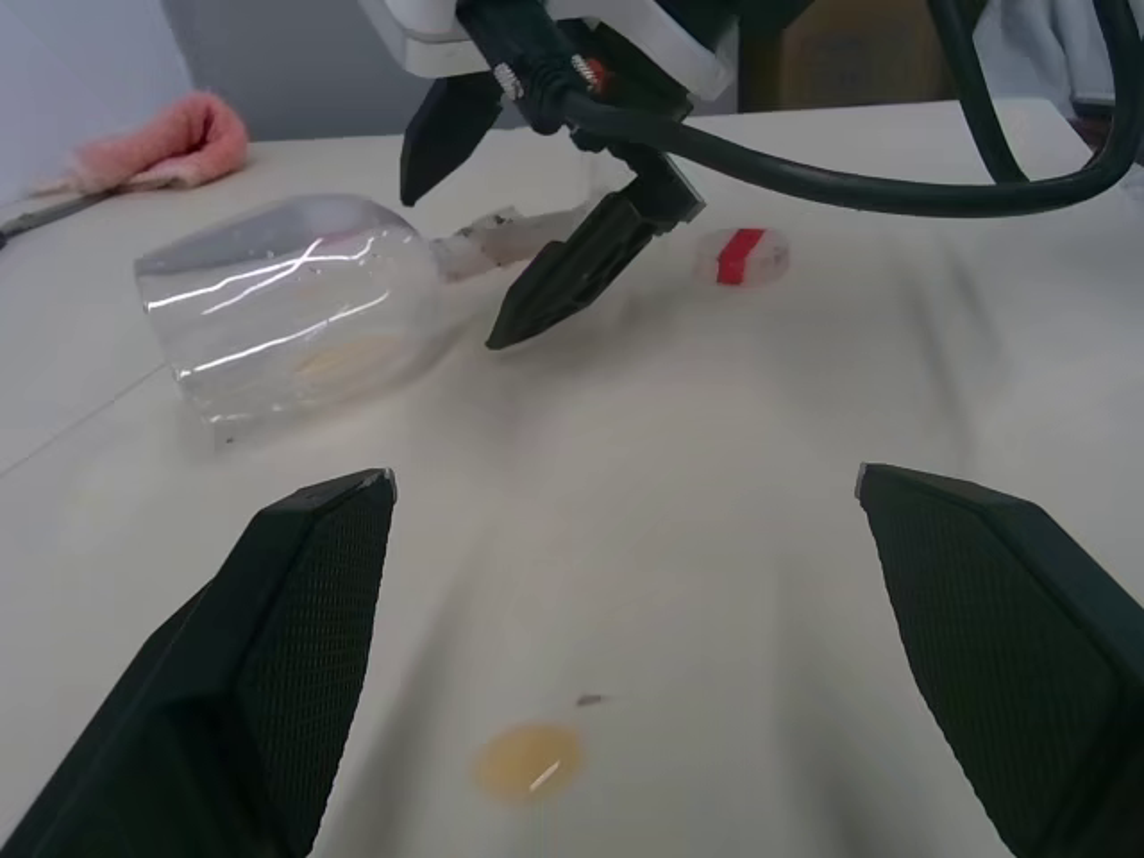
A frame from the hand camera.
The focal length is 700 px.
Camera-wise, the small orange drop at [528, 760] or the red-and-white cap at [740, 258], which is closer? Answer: the small orange drop
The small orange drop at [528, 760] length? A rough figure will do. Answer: 2 cm
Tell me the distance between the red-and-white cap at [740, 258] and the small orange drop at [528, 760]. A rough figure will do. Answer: 23 cm
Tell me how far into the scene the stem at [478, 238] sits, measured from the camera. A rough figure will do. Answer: 30 cm
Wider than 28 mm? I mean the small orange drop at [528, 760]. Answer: no
